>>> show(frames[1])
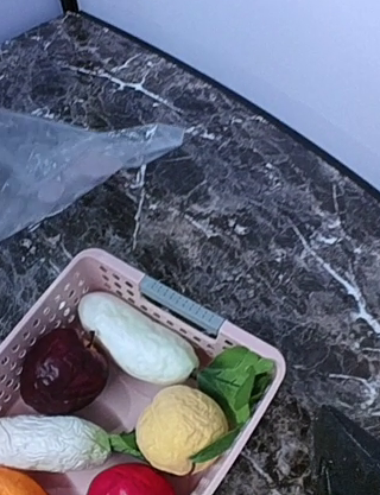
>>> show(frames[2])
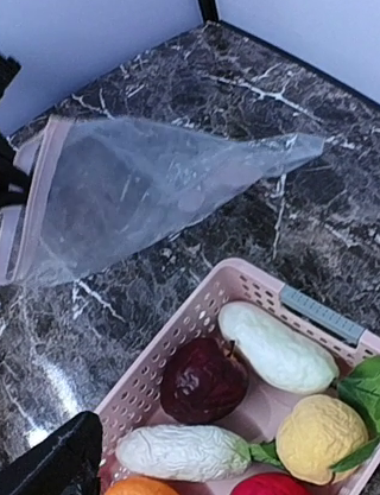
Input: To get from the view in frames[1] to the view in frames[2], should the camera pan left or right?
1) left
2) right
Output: 1)
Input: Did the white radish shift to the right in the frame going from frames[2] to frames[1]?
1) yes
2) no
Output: 2)
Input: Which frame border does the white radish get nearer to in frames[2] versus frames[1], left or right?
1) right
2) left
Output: 1)
